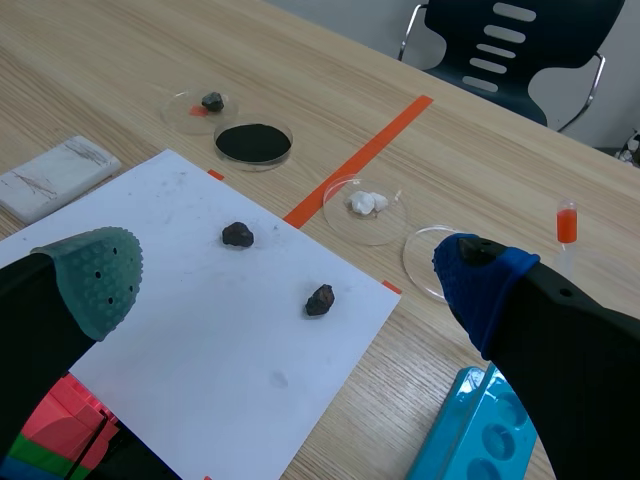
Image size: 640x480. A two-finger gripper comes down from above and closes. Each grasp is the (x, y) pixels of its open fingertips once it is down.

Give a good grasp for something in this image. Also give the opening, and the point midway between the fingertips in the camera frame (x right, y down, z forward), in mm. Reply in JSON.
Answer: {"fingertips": [[351, 189], [381, 218]], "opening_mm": 48, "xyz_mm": [42, -36, 414]}

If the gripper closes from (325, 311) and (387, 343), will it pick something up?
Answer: No

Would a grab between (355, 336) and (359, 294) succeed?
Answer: No

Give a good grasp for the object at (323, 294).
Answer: [[307, 289], [335, 322]]

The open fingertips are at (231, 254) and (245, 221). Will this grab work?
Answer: Yes

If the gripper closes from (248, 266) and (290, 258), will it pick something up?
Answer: No

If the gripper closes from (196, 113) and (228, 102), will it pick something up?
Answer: Yes

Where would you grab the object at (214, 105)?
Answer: [[190, 109], [234, 106]]

